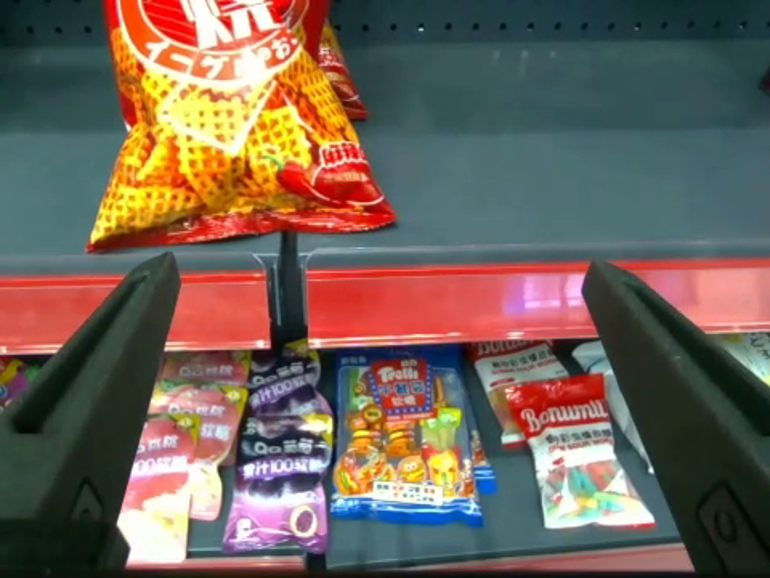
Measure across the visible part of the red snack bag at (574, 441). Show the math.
Real size ≈ 17.1 cm
Opposite edges: (556, 379), (599, 523)
Size in the image = √((599 − 556)² + (523 − 379)²) = 150 px
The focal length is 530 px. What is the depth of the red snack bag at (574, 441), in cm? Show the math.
Depth = focal length × real size ÷ size in the image = 530 × 17.1 ÷ 150 = 60.4 cm
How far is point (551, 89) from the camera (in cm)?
40.4
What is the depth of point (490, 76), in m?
0.42
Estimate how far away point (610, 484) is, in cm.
60.4
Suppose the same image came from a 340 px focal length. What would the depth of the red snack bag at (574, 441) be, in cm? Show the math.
Depth = focal length × real size ÷ size in the image = 340 × 17.1 ÷ 150 = 38.8 cm
